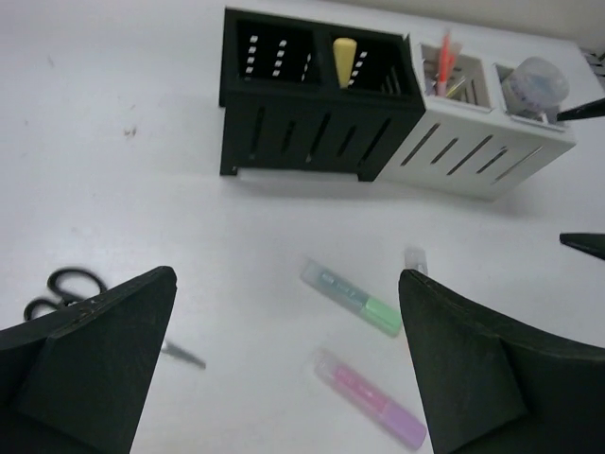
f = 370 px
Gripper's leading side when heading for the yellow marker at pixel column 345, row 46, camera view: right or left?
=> Right.
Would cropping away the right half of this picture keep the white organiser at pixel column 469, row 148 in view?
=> No.
